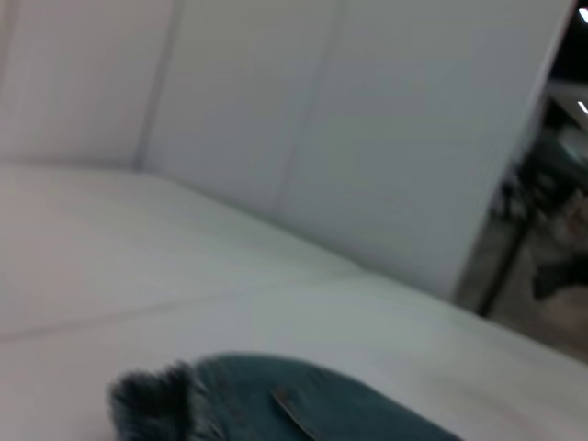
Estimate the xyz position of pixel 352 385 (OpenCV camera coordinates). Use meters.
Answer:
(0.053, 0.134, 0.464)

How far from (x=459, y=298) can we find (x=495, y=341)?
0.604 feet

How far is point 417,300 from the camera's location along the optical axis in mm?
841

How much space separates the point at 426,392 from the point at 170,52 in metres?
0.944

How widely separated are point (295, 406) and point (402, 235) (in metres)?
0.594

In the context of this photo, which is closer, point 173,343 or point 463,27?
point 173,343

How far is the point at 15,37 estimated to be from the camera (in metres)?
0.929

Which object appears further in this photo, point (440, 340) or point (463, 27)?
point (463, 27)

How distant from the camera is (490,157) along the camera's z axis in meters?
0.896

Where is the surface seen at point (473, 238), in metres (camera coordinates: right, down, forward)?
(0.299, 0.024, 0.907)

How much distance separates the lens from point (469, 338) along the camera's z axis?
0.741 metres

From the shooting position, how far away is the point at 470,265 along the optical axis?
93.2 cm

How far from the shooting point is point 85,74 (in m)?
1.060

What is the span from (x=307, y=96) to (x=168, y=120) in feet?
1.148

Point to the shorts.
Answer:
(276, 404)

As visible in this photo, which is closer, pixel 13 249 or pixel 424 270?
pixel 13 249

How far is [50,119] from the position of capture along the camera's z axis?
1.038 metres

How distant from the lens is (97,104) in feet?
3.627
